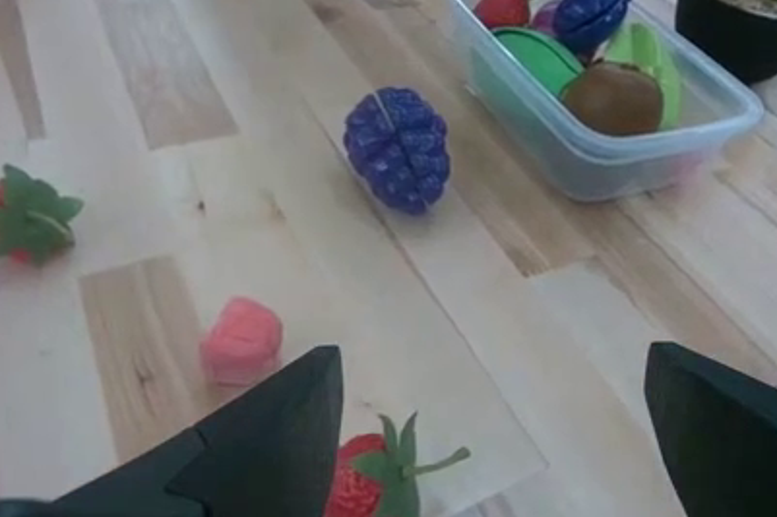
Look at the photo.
Quick one: tapping the strawberry near (x=22, y=215) to move it farther from the purple fruit near (x=398, y=128). left or right side, as seen in the image?
=> right
Which side edge of the frame is the strawberry near (x=22, y=215) farthest from: right or left?
=> right
Going sideways from the left border of the picture to the purple fruit near (x=398, y=128), would the path cross the round brown toy fruit near (x=613, y=97)'s horizontal position?
=> no
